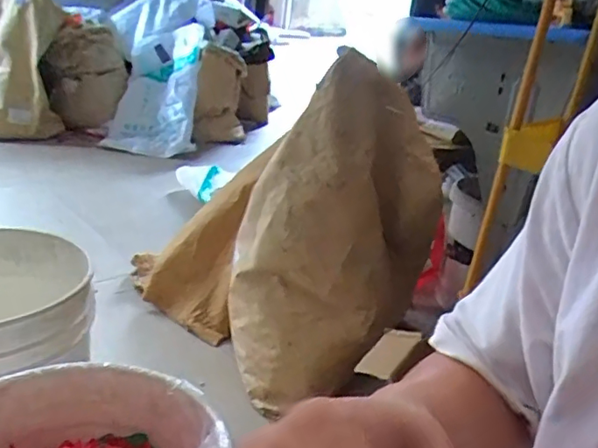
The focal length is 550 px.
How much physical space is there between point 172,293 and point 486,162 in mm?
777

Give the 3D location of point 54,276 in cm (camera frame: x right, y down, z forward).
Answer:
(-43.0, 9.3, 95.9)

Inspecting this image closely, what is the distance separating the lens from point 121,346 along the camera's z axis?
1.113 metres

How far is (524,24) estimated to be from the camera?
1008 mm

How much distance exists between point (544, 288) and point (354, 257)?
29.98 inches

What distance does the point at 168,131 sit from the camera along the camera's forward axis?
2615 mm

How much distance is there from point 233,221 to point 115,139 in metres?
1.335

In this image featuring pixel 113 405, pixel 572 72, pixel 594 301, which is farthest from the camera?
pixel 572 72

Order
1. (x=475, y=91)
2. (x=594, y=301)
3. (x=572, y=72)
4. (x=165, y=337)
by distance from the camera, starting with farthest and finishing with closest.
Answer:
(x=165, y=337)
(x=475, y=91)
(x=572, y=72)
(x=594, y=301)

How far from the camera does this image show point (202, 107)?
2.797m

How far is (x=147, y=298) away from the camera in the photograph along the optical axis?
1.301 meters

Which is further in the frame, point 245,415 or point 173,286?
point 173,286

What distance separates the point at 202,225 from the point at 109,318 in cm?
31.7

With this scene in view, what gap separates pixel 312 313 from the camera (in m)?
1.066

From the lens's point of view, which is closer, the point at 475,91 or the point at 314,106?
the point at 314,106

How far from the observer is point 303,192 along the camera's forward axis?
1.028 meters

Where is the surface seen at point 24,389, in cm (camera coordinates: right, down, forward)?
(-29.4, 17.8, 58.5)

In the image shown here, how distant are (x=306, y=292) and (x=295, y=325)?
68 millimetres

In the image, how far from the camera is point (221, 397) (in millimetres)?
1116

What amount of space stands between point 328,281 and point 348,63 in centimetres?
39.9

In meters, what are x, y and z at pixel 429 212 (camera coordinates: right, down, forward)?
(0.246, -0.022, 1.030)

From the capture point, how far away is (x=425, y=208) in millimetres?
1016

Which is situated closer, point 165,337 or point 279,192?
point 279,192
